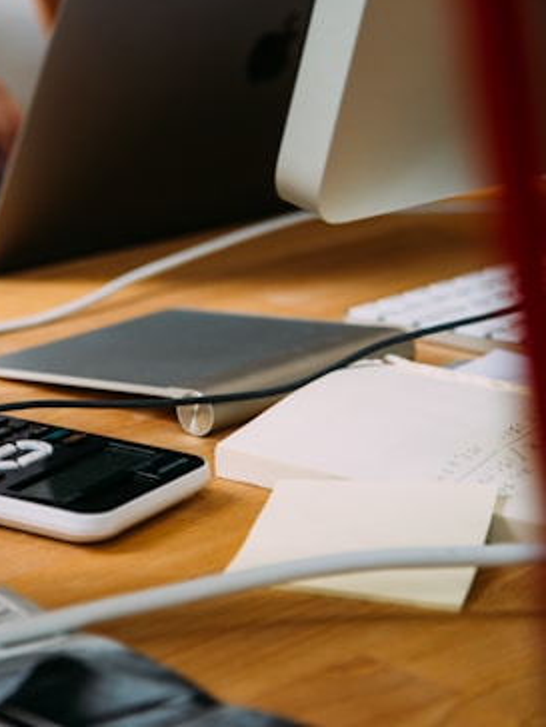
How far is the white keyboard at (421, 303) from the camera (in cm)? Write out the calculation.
Edges: (346, 320), (512, 281)
True size ≈ 8.1 cm
Size in pixels = sqrt((512 - 346)^2 + (320 - 281)^2) = 171 px
Focal length ≈ 2580 px
Depth = focal length * true size / size in pixels = 2580 * 8.1 / 171 = 122.2 cm
